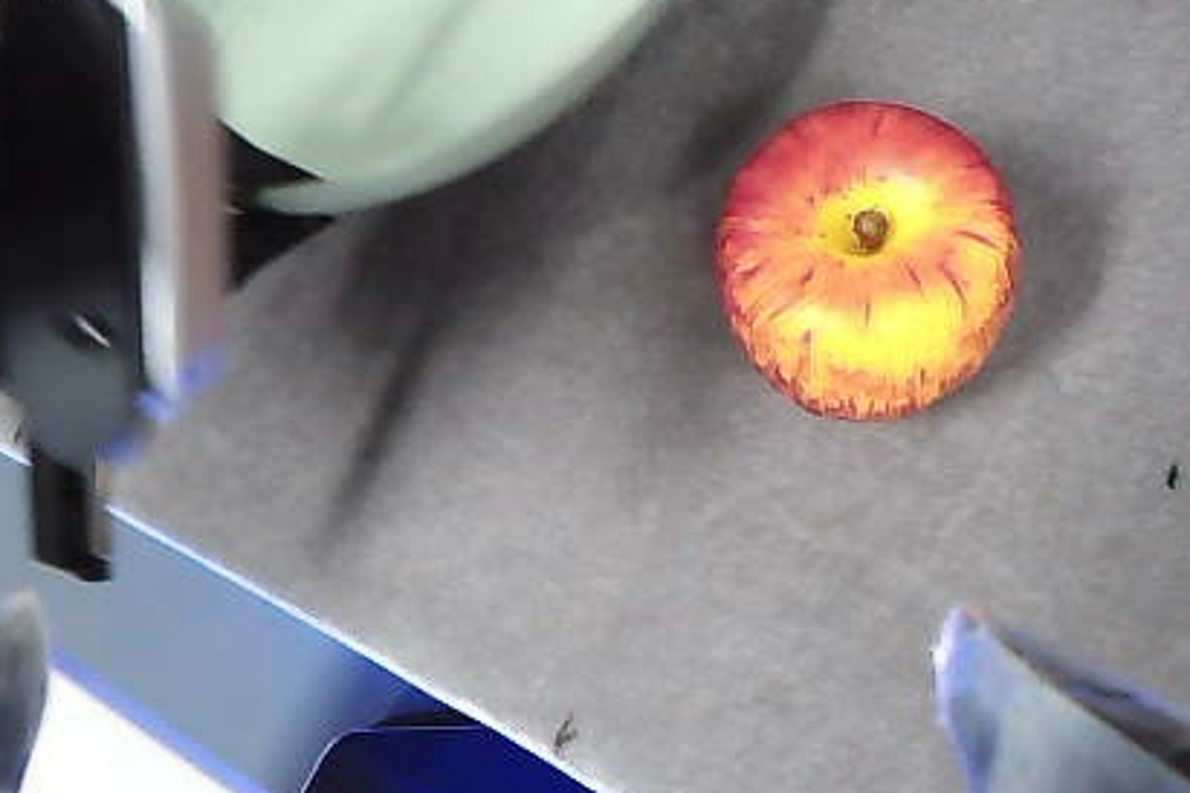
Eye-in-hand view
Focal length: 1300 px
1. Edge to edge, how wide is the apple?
6.5 centimeters.
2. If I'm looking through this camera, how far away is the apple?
28.9 centimeters.
